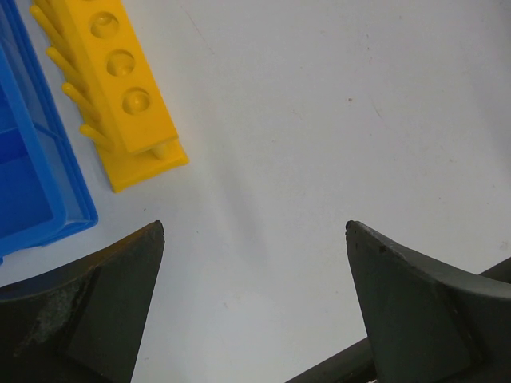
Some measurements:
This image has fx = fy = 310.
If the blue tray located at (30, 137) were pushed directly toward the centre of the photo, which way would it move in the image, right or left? right
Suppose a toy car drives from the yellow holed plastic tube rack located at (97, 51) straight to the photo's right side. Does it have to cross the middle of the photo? yes
